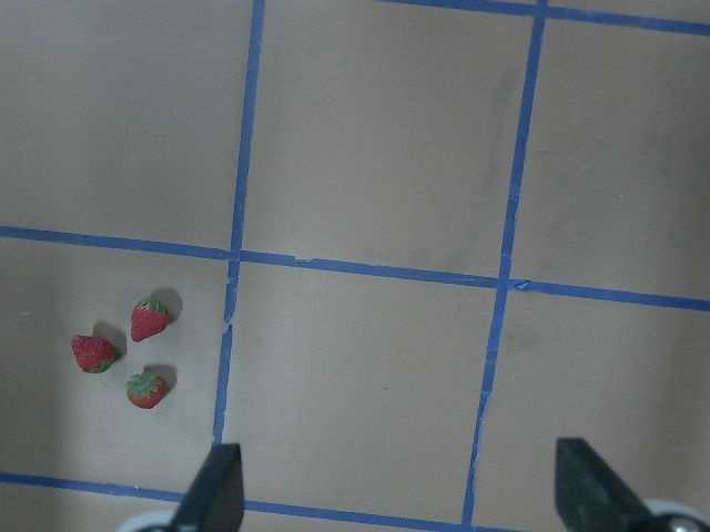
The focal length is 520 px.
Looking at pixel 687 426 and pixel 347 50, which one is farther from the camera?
pixel 687 426

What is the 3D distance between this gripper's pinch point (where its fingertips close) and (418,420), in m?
0.333

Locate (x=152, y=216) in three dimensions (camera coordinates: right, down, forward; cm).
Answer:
(-18.3, -4.6, 46.2)

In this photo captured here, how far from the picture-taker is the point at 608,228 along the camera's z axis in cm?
45.8

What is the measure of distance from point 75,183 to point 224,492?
41.9 centimetres

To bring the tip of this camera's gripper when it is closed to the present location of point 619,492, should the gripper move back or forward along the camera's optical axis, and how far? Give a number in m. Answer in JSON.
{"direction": "back", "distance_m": 0.046}

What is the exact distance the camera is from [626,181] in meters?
0.454

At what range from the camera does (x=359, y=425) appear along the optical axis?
1.576ft

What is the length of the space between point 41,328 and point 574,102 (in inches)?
20.50

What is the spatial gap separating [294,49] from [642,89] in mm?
304

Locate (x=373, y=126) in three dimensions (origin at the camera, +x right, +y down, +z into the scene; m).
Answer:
(0.015, -0.124, 0.451)

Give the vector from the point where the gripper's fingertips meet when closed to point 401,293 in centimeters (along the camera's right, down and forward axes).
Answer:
(2.8, -3.5, 30.6)

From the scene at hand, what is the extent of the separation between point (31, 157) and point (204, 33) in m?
0.190

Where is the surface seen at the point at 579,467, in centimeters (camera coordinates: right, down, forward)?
(5.6, 5.0, 12.9)

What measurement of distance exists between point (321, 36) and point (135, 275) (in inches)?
10.59

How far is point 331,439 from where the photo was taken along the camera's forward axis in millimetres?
482

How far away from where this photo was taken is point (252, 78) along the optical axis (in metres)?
0.448

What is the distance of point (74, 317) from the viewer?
0.473m

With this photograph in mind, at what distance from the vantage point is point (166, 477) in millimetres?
488

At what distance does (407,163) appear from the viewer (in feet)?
1.491

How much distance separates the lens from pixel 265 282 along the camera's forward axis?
1.533 feet

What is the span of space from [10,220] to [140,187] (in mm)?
123

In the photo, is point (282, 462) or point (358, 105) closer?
point (358, 105)

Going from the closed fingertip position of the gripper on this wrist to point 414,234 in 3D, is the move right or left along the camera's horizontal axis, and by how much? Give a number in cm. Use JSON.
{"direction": "right", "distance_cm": 3.9}

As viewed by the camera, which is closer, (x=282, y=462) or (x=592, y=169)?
(x=592, y=169)
